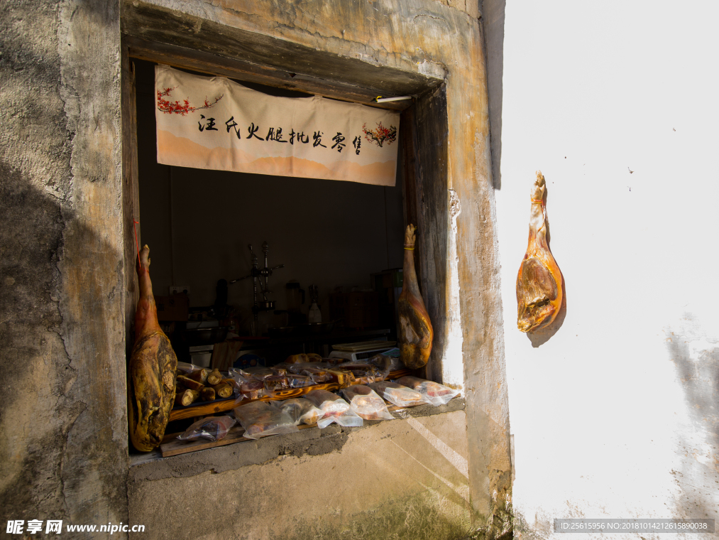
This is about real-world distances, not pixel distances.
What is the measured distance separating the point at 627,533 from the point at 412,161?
2890 mm

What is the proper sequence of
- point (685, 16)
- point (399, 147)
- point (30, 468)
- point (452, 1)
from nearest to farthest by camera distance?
point (30, 468), point (685, 16), point (452, 1), point (399, 147)

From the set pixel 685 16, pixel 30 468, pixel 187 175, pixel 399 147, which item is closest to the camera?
pixel 30 468

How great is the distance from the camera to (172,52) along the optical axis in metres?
2.52

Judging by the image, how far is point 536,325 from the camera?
275 cm

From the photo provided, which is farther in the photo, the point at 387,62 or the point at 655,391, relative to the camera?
the point at 387,62

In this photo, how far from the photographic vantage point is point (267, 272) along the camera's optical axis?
8097 millimetres

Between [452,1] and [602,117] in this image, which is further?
[452,1]

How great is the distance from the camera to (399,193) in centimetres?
996

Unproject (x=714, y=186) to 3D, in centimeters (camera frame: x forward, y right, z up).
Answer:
(197, 172, 41)

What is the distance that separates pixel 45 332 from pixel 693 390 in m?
3.15

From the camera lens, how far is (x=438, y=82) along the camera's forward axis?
306 centimetres

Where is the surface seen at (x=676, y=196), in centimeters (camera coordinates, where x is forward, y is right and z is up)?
(211, 165, 38)

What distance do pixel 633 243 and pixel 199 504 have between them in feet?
9.03

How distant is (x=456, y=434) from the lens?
2838 millimetres

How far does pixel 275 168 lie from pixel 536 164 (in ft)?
6.36

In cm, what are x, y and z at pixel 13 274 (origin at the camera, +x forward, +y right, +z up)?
(179, -154, -2)

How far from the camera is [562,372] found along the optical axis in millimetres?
2718

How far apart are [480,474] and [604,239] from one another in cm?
181

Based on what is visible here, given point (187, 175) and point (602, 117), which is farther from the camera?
point (187, 175)

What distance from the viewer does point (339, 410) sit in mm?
2529

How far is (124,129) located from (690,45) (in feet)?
10.1

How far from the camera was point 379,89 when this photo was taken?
3.15m
